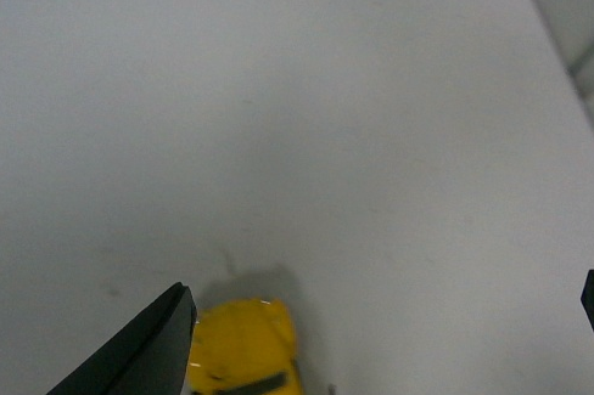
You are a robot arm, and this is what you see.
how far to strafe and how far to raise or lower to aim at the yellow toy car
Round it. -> left by 2 inches and down by 4 inches
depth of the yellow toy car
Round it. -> 8 inches
